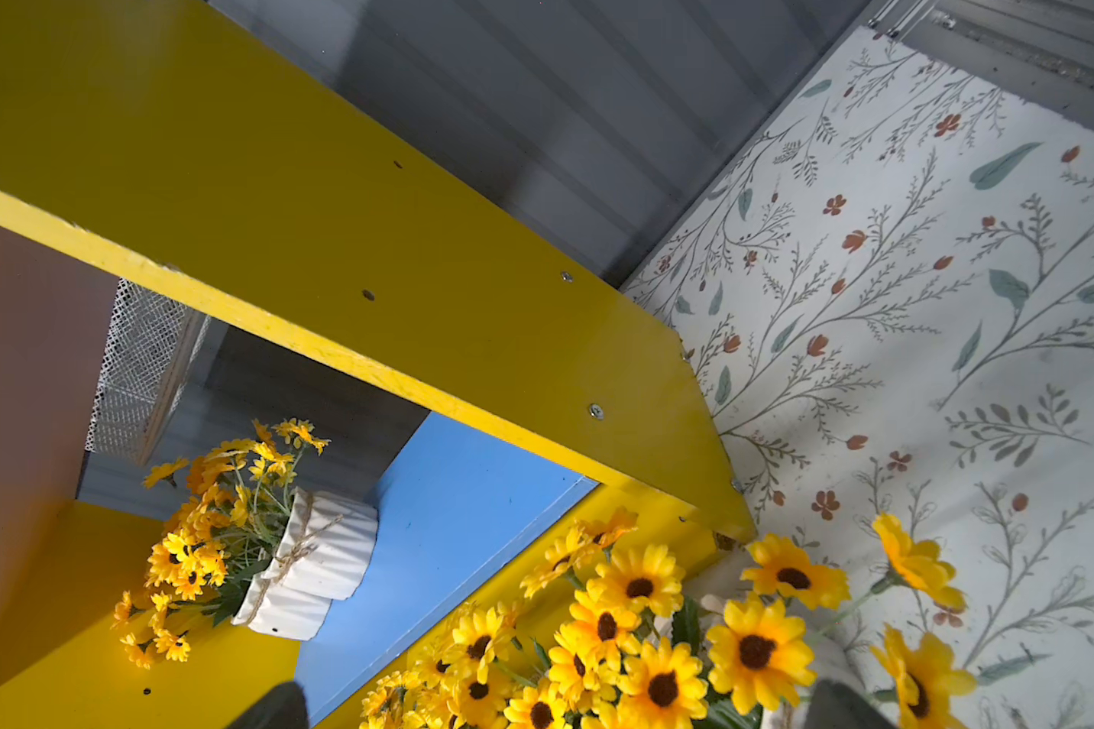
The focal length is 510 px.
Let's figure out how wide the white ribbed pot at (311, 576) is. Maybe 8.0 cm.
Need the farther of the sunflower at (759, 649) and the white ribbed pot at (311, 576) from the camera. My answer is the white ribbed pot.
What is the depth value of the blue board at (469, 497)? Looks like 37.8 cm.
